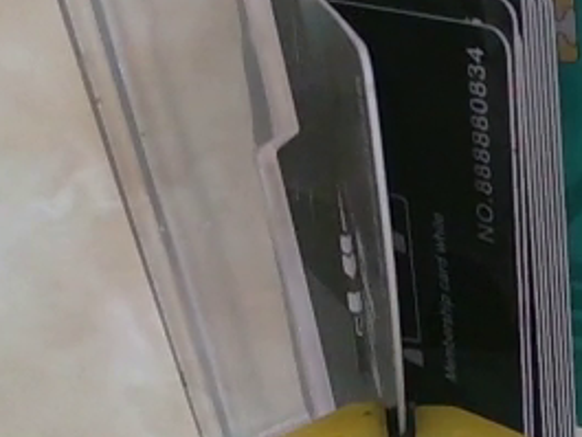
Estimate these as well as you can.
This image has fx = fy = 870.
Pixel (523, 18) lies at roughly 0.10 meters from the camera.
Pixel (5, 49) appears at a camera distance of 0.13 meters.
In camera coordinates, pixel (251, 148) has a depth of 0.15 meters.
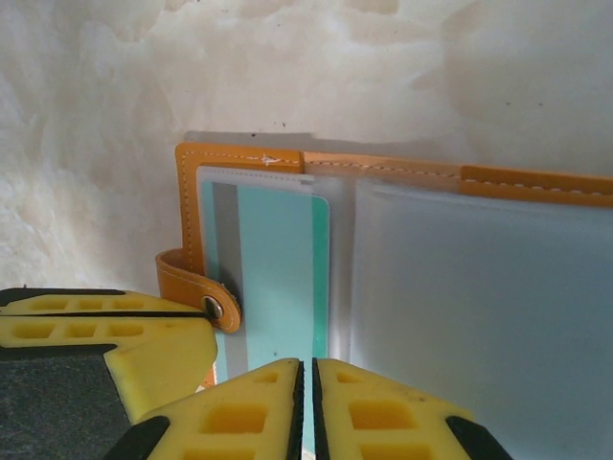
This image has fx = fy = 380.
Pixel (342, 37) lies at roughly 0.09 meters from the camera.
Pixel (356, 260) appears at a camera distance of 0.11 meters.
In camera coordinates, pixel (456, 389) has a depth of 0.09 meters.
